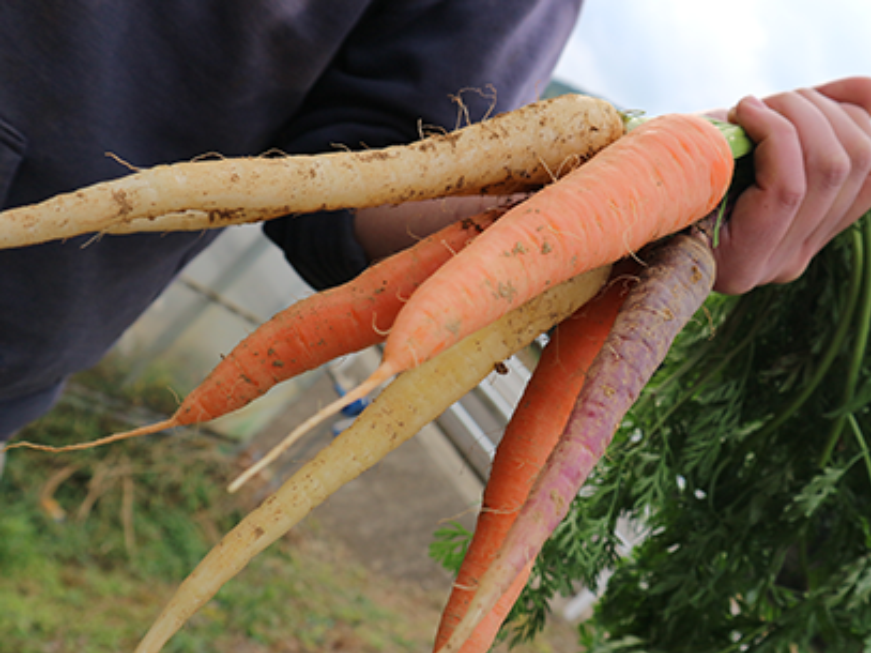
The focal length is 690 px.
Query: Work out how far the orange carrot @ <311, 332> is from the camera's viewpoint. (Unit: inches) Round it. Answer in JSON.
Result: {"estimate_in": 11}
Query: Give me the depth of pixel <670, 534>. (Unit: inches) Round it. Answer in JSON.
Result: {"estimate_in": 16}
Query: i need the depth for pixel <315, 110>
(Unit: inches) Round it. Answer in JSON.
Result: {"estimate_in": 15}
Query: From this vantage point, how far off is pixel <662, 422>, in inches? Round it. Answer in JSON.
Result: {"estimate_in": 16}
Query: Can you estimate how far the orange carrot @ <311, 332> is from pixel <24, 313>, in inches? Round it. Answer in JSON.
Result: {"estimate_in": 7}
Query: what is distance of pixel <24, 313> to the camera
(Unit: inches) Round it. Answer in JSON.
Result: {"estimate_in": 14}
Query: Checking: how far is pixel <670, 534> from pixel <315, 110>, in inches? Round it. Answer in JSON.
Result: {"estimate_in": 13}
